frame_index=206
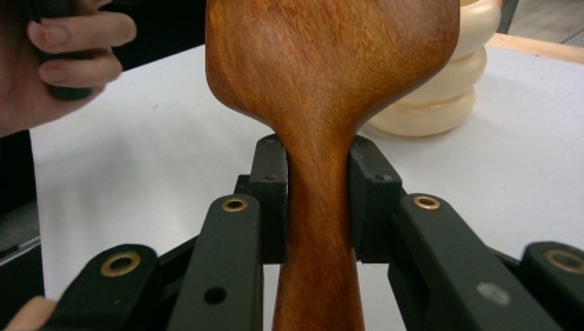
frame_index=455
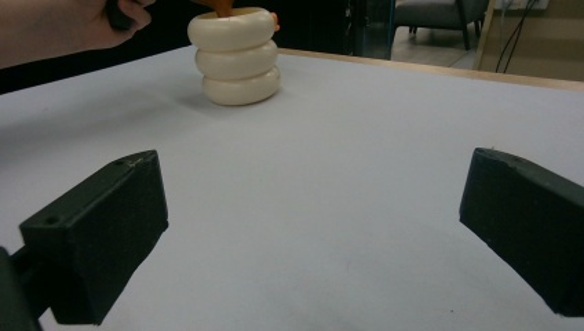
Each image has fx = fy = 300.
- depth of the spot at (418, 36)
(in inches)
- about 138.0 inches
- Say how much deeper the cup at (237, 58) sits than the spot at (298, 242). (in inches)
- about 6.0 inches
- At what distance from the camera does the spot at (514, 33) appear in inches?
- about 48.0 inches
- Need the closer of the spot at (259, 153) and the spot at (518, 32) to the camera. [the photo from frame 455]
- the spot at (259, 153)
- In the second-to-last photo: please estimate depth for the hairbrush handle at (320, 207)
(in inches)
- about 3.2 inches
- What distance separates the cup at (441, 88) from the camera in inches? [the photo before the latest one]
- about 8.7 inches
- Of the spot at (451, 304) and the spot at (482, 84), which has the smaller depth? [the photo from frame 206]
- the spot at (451, 304)
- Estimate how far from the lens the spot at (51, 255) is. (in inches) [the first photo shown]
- about 8.3 inches
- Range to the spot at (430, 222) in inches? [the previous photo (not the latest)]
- about 2.4 inches
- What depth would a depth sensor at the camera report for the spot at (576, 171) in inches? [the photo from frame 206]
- about 8.2 inches
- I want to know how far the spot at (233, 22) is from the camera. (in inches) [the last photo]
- about 12.5 inches
